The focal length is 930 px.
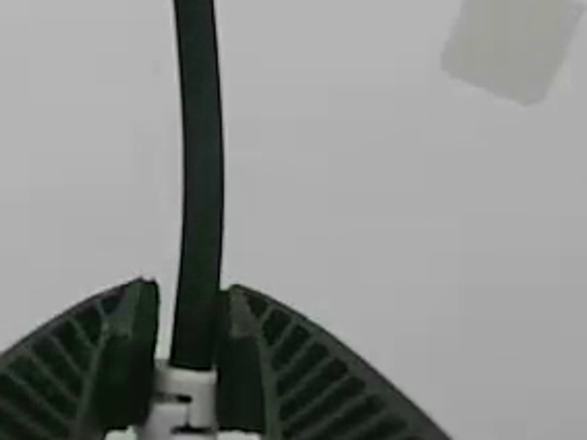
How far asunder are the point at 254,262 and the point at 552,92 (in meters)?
0.197

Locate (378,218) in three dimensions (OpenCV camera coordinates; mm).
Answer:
(48, -1, 529)

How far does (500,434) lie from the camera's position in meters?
0.556

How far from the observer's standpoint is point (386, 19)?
1.601ft

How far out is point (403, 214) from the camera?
0.525m

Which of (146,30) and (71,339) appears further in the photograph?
(146,30)

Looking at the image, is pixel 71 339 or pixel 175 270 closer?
pixel 71 339

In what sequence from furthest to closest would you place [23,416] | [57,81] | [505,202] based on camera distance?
[57,81] → [505,202] → [23,416]

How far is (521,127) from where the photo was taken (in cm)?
49.0

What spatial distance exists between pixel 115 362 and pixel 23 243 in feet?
1.686

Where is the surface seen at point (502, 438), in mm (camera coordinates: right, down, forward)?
(119, 123, 557)

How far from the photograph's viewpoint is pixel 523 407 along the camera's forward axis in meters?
0.547

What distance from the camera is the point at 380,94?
0.503 m

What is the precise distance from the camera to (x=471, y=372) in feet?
1.797

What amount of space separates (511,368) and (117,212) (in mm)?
248

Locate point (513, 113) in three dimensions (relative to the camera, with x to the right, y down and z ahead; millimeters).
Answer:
(114, -56, 488)

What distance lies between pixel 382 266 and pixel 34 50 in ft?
0.803

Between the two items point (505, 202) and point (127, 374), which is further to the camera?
point (505, 202)

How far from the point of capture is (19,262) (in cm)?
60.7

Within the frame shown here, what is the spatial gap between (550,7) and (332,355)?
15.53 inches

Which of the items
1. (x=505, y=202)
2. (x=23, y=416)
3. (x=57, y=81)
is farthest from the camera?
(x=57, y=81)

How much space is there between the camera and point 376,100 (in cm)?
50.5

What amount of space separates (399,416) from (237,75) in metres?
0.432
